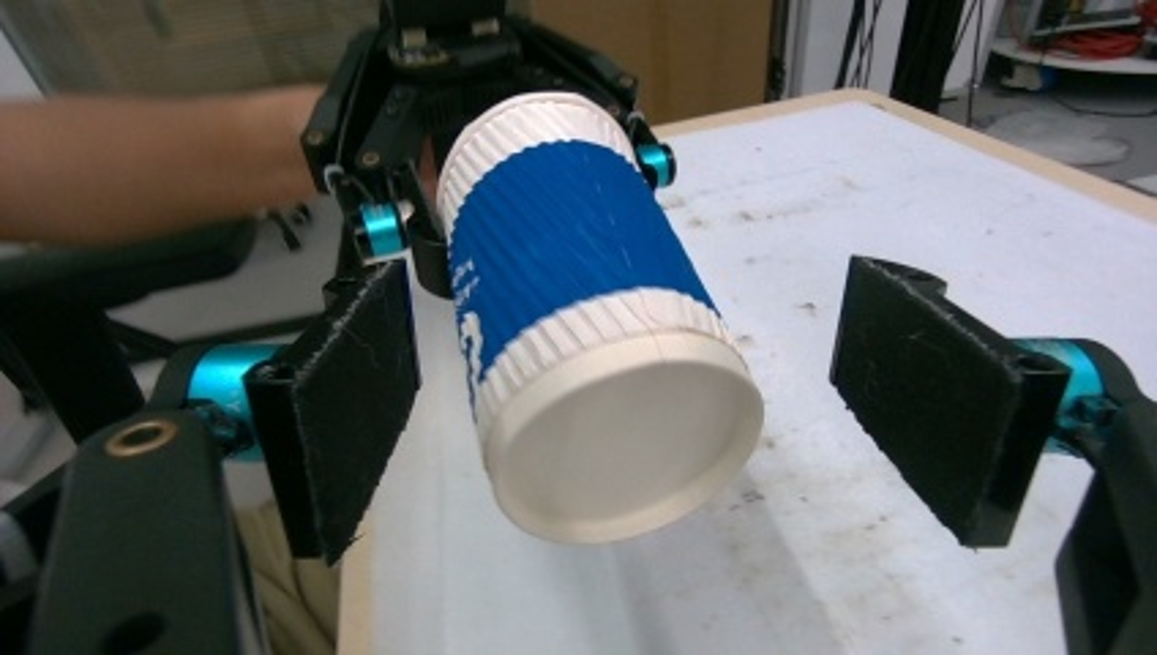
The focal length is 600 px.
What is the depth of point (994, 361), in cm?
6.5
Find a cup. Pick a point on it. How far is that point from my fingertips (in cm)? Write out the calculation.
Where the fingertips would meet: pixel (626, 361), depth: about 11.2 cm
Cup: pixel (588, 274), depth: about 11.3 cm
Ahead = object depth - fingertip depth = 11.3 - 11.2 = 0.1 cm
Right of the fingertips: about -0.7 cm
Down from the fingertips: about -1.6 cm
Total distance = sqrt(ahead^2 + right^2 + down^2) = sqrt(0.1^2 + (-0.7)^2 + (-1.6)^2) = 1.7 cm
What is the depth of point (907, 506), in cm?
24.2
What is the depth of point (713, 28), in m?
1.802
